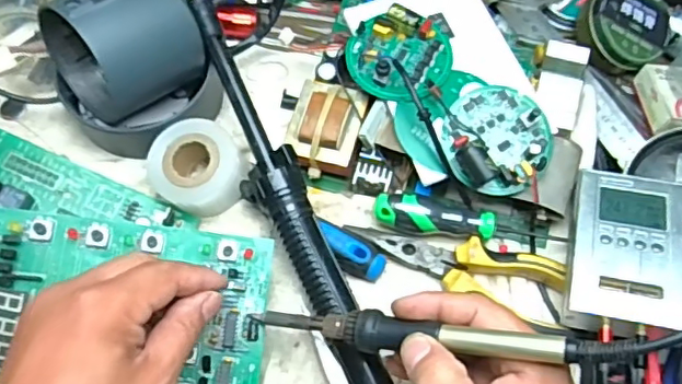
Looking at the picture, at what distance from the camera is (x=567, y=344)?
11.61 inches

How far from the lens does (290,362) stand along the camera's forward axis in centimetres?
39.8

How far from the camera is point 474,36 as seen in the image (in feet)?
1.478

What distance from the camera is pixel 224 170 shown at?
42.6cm

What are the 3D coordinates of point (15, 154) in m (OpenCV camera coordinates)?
(-0.209, -0.024, 0.425)

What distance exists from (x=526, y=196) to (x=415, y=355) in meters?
0.148

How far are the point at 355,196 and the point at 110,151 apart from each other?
17.8 cm

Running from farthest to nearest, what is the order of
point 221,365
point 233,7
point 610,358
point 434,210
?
1. point 233,7
2. point 434,210
3. point 221,365
4. point 610,358

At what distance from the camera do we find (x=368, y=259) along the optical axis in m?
0.410

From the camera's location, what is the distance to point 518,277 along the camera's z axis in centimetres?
41.9

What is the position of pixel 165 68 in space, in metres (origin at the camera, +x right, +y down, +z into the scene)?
(-0.115, -0.081, 0.429)

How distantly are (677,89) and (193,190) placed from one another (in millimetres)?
355

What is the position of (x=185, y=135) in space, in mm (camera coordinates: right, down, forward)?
(-102, -37, 429)

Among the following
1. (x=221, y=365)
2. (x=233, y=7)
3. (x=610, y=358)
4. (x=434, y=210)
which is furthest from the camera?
(x=233, y=7)

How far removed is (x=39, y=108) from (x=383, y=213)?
26.8 cm

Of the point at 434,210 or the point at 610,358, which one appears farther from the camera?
the point at 434,210

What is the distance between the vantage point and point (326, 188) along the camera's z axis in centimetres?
44.7

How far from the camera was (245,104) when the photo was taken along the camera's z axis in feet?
1.410

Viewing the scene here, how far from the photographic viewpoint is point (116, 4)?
400 millimetres

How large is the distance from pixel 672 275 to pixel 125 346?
0.987ft

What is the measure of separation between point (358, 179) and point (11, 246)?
0.210 meters

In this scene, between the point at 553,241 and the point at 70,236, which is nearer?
the point at 70,236

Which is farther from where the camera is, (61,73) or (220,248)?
(61,73)
